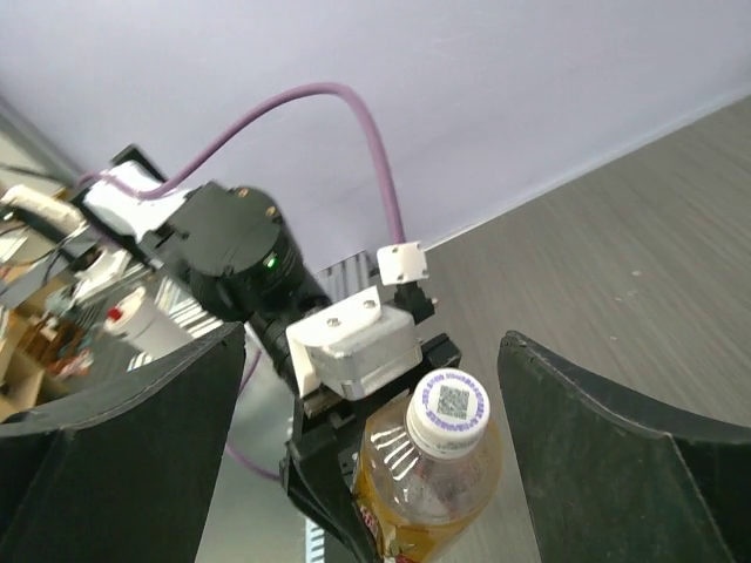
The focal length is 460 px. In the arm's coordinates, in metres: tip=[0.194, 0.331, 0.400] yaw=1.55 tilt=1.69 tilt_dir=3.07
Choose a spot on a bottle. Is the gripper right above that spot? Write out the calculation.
Bottle: pixel (428, 462)
Going straight down, the gripper lands at: (417, 400)
Error right in the picture ≈ -0.007 m, after correcting for the viewing angle (in raw pixels, the point is right of the landing spot)
Error up in the picture ≈ -0.011 m
Picture right, in the arm's axes = (cos(yaw), sin(yaw)) = (cos(1.55), sin(1.55)) = (0.021, 1.000)
Picture up, in the arm's axes = (-sin(yaw), cos(yaw)) = (-1.000, 0.021)
Move = error right × picture right + error up × picture up = -0.007 × (0.021, 1.000) + (-0.011) × (-1.000, 0.021) = (0.011, -0.007) m
Target = tip + move = (0.194, 0.331) + (0.011, -0.007) = (0.205, 0.324) m
Length of the move = √(0.011² + (-0.007)²) = 0.013 m
Lined up (within 0.02 m)? 0.013 < 0.02, so yes
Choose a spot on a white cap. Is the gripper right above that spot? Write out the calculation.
White cap: pixel (450, 404)
Going straight down, the gripper lands at: (417, 400)
Error right in the picture ≈ 0.011 m
Error up in the picture ≈ -0.001 m
Picture right, in the arm's axes = (cos(yaw), sin(yaw)) = (cos(1.55), sin(1.55)) = (0.021, 1.000)
Picture up, in the arm's axes = (-sin(yaw), cos(yaw)) = (-1.000, 0.021)
Move = error right × picture right + error up × picture up = 0.011 × (0.021, 1.000) + (-0.001) × (-1.000, 0.021) = (0.001, 0.011) m
Target = tip + move = (0.194, 0.331) + (0.001, 0.011) = (0.195, 0.342) m
Length of the move = √(0.001² + 0.011²) = 0.011 m
Lined up (within 0.02 m)? 0.011 < 0.02, so yes
